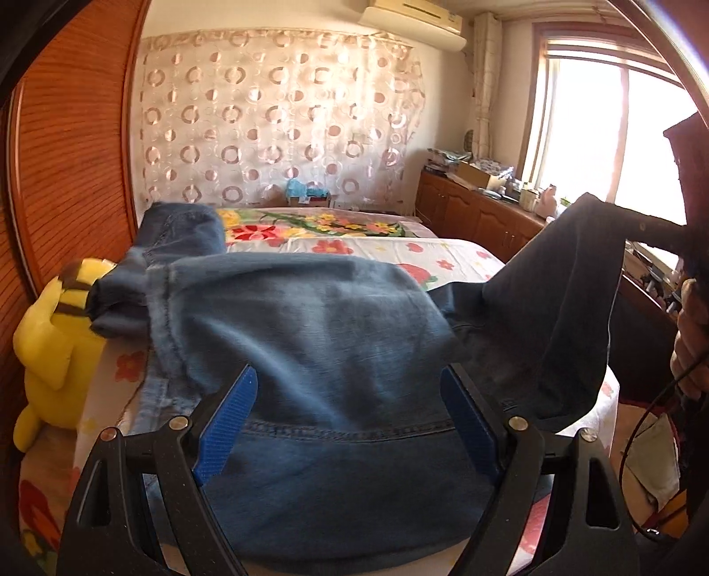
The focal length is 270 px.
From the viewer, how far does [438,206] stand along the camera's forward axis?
2035 mm

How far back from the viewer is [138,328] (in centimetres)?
20.0

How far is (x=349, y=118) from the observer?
5.872ft

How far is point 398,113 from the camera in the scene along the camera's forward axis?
72.31 inches

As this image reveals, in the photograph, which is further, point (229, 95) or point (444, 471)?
point (229, 95)

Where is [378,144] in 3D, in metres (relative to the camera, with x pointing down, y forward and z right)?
(-1.232, 1.957, 0.239)

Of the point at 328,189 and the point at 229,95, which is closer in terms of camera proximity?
the point at 229,95

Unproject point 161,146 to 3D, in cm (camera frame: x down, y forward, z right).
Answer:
(-111.3, 144.4, -139.3)

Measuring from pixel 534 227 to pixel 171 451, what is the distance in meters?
1.681

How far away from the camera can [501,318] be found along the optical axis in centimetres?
26.7

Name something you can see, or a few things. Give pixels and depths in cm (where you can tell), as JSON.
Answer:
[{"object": "yellow plush toy", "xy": [53, 337]}, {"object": "bed", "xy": [461, 257], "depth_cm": 51.2}]

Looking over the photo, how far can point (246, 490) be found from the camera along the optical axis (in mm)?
127

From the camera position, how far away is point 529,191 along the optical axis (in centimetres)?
148.1

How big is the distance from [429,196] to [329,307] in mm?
2180

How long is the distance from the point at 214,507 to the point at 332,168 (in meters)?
2.202

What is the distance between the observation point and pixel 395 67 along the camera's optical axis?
1.590 m

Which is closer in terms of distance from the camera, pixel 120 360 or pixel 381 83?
pixel 120 360

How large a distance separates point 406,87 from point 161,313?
2389 millimetres
